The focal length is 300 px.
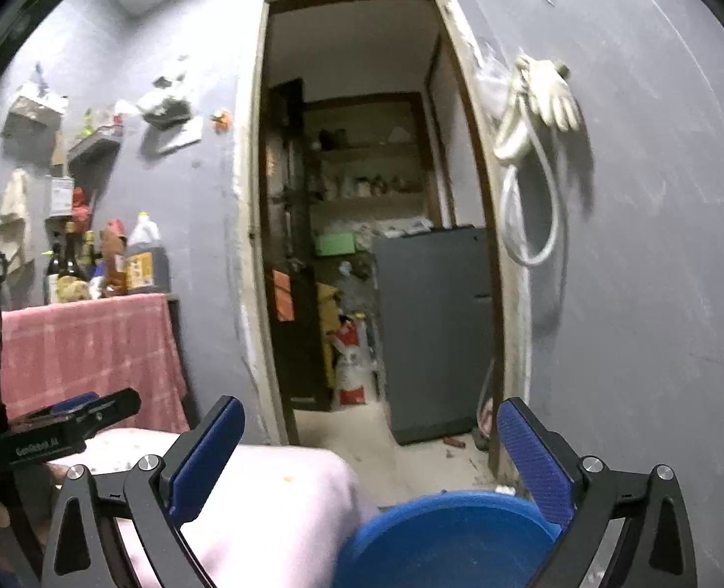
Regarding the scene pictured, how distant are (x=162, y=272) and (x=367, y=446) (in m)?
1.04

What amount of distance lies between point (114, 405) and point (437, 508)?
38.7cm

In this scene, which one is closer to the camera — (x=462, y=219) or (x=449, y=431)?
(x=449, y=431)

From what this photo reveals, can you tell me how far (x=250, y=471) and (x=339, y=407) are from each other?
4.581ft

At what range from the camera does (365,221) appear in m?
2.02

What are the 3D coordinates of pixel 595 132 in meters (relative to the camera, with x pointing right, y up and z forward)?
(0.488, 0.351, 0.427)

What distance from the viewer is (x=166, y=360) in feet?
2.12

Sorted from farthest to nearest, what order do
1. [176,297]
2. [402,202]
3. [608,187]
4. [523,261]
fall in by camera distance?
[402,202], [176,297], [523,261], [608,187]

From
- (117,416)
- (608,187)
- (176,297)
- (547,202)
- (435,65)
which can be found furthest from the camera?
(435,65)

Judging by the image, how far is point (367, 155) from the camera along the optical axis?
1990 millimetres

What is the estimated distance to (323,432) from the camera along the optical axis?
4.479ft

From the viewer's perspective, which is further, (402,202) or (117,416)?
(402,202)

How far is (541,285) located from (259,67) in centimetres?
112.0

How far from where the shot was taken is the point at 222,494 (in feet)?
0.82

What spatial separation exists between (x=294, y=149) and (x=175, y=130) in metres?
0.92

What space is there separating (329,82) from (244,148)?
4.711 ft

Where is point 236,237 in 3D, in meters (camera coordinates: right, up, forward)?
(-0.336, 0.156, 0.758)

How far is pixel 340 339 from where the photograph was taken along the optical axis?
1678 millimetres

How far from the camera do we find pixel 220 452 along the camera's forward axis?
81 millimetres

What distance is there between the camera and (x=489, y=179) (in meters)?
0.77

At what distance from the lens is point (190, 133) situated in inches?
28.81

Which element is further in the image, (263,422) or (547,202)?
(263,422)

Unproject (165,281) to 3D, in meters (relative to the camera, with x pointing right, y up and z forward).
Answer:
(-0.561, 0.042, 0.735)
